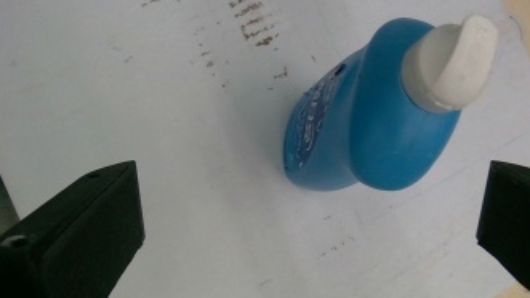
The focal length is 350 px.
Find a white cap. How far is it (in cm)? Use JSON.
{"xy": [447, 60], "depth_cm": 13.0}
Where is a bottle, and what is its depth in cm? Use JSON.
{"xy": [375, 119], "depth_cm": 15.4}
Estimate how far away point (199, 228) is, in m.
0.291
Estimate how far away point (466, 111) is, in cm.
35.2
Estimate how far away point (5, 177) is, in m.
0.268
